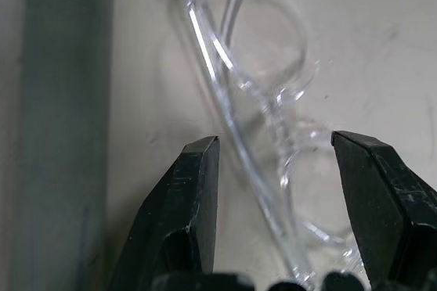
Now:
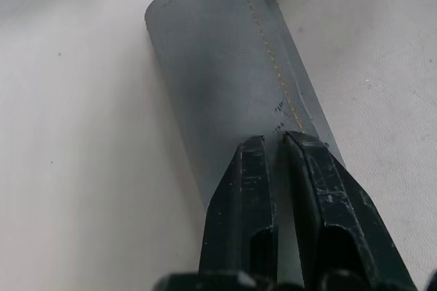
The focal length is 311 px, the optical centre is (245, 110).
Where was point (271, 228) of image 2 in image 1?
on the gripper
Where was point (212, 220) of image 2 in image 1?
on the gripper
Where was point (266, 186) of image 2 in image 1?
on the gripper
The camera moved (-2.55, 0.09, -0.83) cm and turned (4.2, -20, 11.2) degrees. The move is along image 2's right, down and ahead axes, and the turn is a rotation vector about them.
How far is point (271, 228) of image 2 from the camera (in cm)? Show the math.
In image 1: it moves with the camera, so can't triangulate
Estimated depth ≈ 6.0 cm
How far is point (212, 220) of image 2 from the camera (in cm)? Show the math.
In image 1: it moves with the camera, so can't triangulate
Estimated depth ≈ 6.4 cm
